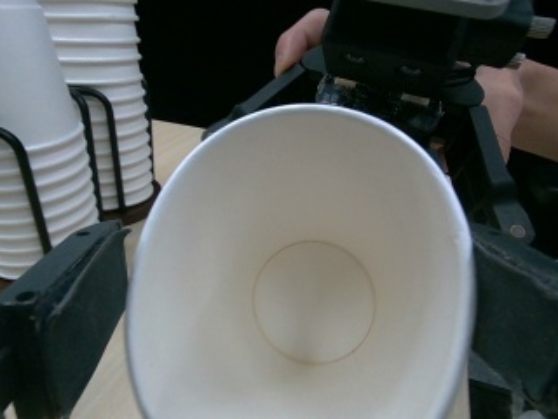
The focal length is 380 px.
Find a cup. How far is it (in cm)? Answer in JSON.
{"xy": [309, 297], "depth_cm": 12.4}
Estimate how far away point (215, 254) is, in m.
0.11
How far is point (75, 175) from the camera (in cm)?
26.7
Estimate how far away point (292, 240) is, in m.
0.12
